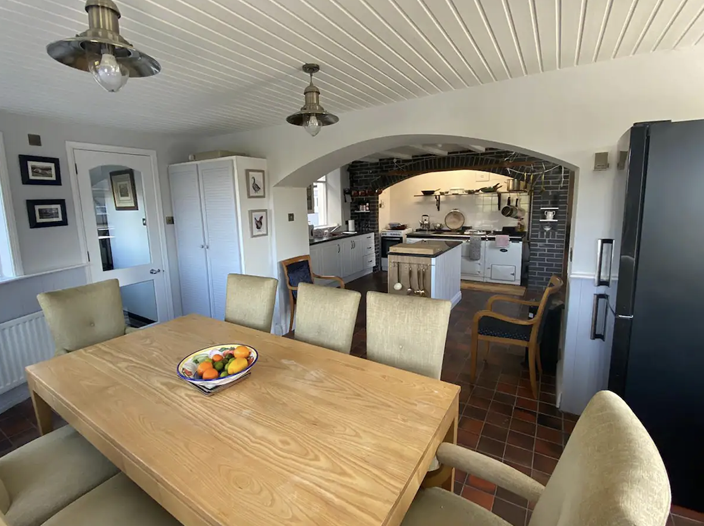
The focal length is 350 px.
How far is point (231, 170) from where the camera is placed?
320 cm

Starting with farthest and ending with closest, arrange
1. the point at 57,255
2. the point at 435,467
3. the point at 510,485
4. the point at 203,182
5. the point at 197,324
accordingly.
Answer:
the point at 203,182
the point at 57,255
the point at 197,324
the point at 435,467
the point at 510,485

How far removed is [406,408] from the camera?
49.8 inches

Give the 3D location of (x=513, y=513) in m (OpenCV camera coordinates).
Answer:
(0.76, 1.19, 1.76)

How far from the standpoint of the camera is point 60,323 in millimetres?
1991

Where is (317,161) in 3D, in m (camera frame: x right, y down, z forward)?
(-0.34, -0.98, 3.30)

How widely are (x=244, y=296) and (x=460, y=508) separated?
166cm

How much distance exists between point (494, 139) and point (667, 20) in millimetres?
997

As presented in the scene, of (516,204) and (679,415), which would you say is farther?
(516,204)

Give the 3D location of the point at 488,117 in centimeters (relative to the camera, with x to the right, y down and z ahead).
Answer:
(96, -103, 249)

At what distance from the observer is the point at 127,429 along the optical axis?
3.76 ft

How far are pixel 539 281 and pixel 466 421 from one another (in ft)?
12.1

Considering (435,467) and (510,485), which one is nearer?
(510,485)

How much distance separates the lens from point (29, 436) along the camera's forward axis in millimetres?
2243

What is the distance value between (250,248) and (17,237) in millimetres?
1796

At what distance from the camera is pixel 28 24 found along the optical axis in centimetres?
134

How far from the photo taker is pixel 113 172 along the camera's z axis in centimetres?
326

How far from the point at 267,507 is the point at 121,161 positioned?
3.54 metres

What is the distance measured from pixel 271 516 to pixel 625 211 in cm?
188

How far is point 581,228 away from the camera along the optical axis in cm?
233

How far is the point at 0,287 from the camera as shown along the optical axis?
2.46 m

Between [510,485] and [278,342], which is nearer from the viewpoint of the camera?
[510,485]

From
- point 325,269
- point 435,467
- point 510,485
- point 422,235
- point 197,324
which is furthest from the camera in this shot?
point 422,235
